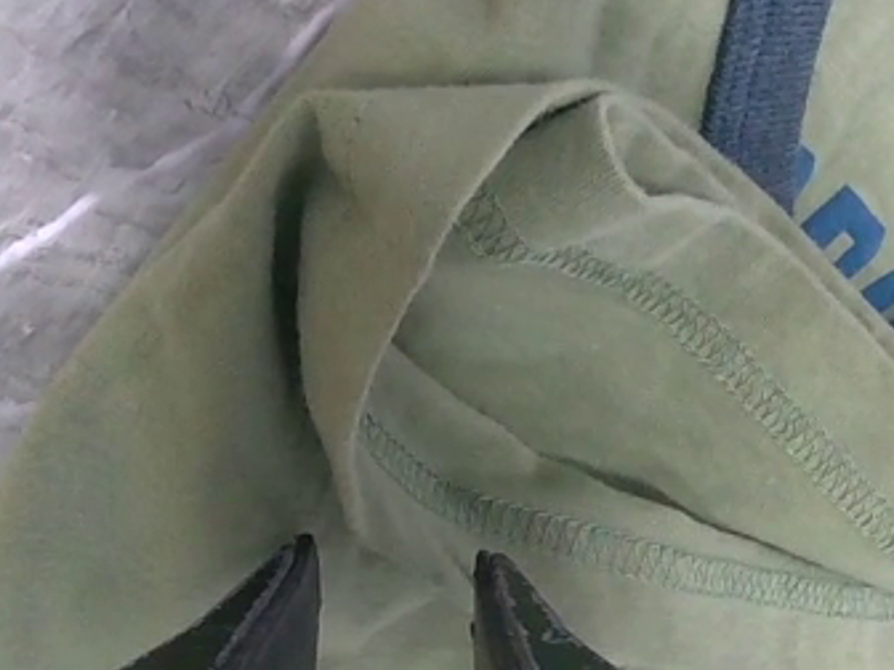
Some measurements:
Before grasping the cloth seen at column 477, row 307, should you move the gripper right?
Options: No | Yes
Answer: Yes
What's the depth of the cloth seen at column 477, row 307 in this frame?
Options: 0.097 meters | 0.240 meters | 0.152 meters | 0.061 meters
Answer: 0.152 meters
